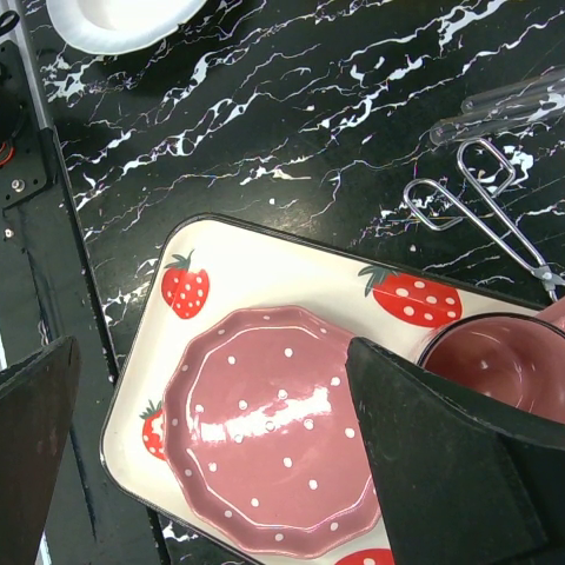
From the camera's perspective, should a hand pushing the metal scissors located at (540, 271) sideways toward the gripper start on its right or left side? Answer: Right.
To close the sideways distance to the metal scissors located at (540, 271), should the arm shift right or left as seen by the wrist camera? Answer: Right.
